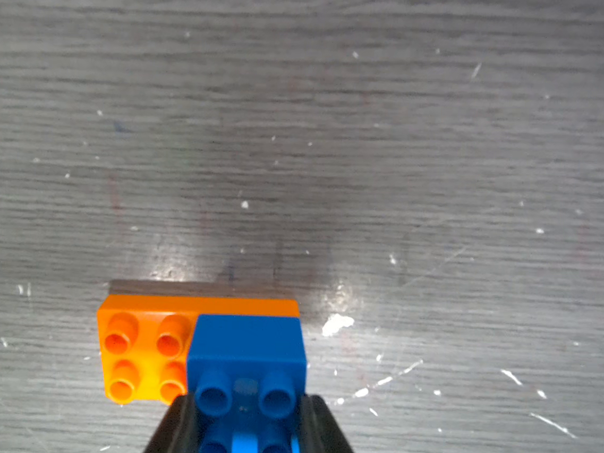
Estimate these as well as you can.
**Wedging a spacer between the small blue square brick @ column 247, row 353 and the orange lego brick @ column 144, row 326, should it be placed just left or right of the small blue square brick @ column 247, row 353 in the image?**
Left

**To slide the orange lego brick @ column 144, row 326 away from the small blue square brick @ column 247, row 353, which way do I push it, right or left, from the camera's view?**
Left

